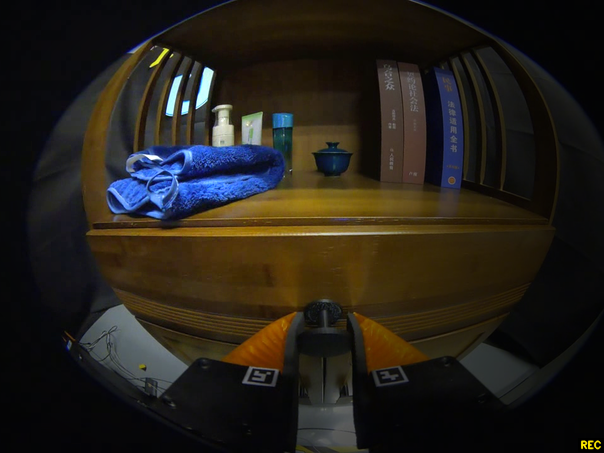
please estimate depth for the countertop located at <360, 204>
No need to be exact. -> 15 cm
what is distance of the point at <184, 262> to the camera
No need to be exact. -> 12 cm
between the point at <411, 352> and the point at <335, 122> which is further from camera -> The point at <335, 122>
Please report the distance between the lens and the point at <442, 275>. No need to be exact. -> 11 cm
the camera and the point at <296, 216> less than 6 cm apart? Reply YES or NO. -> NO
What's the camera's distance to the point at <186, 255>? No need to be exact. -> 12 cm
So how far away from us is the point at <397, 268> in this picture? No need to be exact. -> 11 cm
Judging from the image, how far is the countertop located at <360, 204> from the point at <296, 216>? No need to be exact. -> 6 cm
